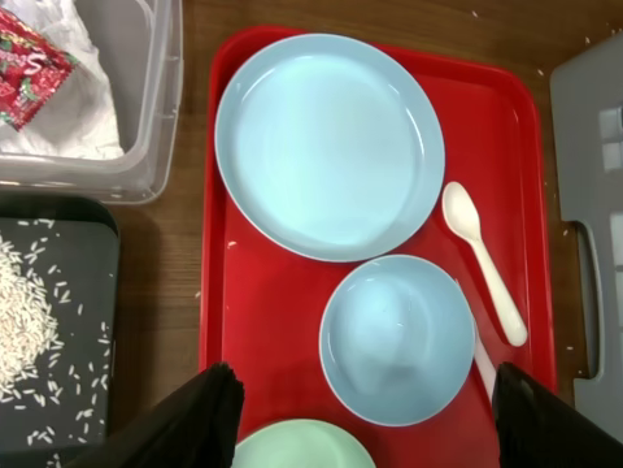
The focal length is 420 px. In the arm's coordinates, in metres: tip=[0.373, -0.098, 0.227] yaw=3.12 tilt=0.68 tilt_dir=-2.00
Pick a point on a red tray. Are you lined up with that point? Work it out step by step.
Red tray: pixel (268, 286)
Where the gripper would land if it went straight down: (269, 327)
Offset right in the picture ≈ -0.003 m
Offset up in the picture ≈ 0.030 m
Picture right, in the arm's axes = (cos(yaw), sin(yaw)) = (cos(3.12), sin(3.12)) = (-1.000, 0.022)
Picture up, in the arm's axes = (-sin(yaw), cos(yaw)) = (-0.022, -1.000)
Move = offset right · picture right + offset up · picture up = -0.003 · (-1.000, 0.022) + 0.030 · (-0.022, -1.000) = (0.002, -0.030) m
Target = tip + move = (0.373, -0.098) + (0.002, -0.030) = (0.375, -0.128) m
Distance to move = √(0.002² + (-0.030)²) = 0.030 m
Lined up (within 0.02 m)? 0.030 ≥ 0.02, so no
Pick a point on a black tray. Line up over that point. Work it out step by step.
Black tray: pixel (83, 234)
Where the gripper would land if it went straight down: (269, 327)
Offset right in the picture ≈ -0.127 m
Offset up in the picture ≈ 0.062 m
Picture right, in the arm's axes = (cos(yaw), sin(yaw)) = (cos(3.12), sin(3.12)) = (-1.000, 0.022)
Picture up, in the arm's axes = (-sin(yaw), cos(yaw)) = (-0.022, -1.000)
Move = offset right · picture right + offset up · picture up = -0.127 · (-1.000, 0.022) + 0.062 · (-0.022, -1.000) = (0.126, -0.065) m
Target = tip + move = (0.373, -0.098) + (0.126, -0.065) = (0.499, -0.163) m
Distance to move = √(0.126² + (-0.065)²) = 0.142 m
Lined up before the move (within 0.02 m)? 0.142 ≥ 0.02, so no
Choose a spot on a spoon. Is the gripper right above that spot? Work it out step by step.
Spoon: pixel (461, 215)
Where the gripper would land if it went straight down: (269, 327)
Offset right in the picture ≈ 0.159 m
Offset up in the picture ≈ 0.095 m
Picture right, in the arm's axes = (cos(yaw), sin(yaw)) = (cos(3.12), sin(3.12)) = (-1.000, 0.022)
Picture up, in the arm's axes = (-sin(yaw), cos(yaw)) = (-0.022, -1.000)
Move = offset right · picture right + offset up · picture up = 0.159 · (-1.000, 0.022) + 0.095 · (-0.022, -1.000) = (-0.161, -0.092) m
Target = tip + move = (0.373, -0.098) + (-0.161, -0.092) = (0.212, -0.190) m
Distance to move = √((-0.161)² + (-0.092)²) = 0.185 m
Lined up (within 0.02 m)? 0.185 ≥ 0.02, so no
